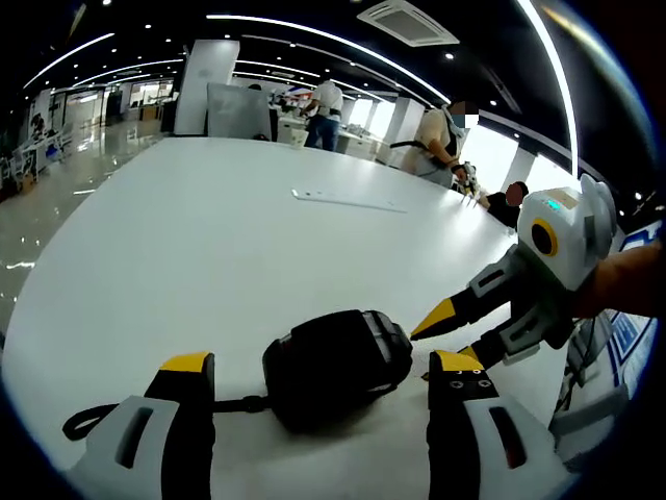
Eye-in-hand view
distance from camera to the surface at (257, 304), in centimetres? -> Approximately 20.5 centimetres.
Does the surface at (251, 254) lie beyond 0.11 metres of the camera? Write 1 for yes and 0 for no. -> 1
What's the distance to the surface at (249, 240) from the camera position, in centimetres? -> Approximately 28.3 centimetres.
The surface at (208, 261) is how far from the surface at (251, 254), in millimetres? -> Approximately 55 millimetres.
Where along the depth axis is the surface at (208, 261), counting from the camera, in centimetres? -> Approximately 22.9 centimetres.
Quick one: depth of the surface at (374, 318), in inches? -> Approximately 4.3 inches.
